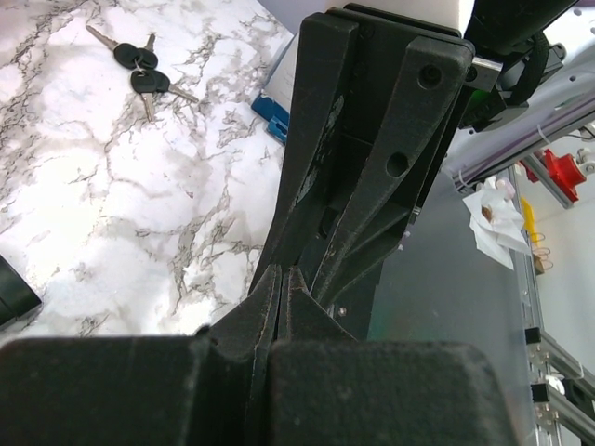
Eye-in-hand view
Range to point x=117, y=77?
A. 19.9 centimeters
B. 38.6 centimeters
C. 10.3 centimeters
B. 38.6 centimeters

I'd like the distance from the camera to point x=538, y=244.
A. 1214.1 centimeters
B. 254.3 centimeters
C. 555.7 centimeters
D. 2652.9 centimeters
B. 254.3 centimeters

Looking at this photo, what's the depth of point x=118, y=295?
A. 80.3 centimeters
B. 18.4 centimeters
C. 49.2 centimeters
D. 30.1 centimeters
D. 30.1 centimeters

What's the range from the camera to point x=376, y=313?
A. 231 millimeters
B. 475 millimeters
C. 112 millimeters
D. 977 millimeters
B. 475 millimeters

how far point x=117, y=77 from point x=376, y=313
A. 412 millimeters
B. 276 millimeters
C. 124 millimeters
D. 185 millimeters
A. 412 millimeters

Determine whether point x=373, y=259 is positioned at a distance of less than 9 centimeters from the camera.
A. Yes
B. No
B. No

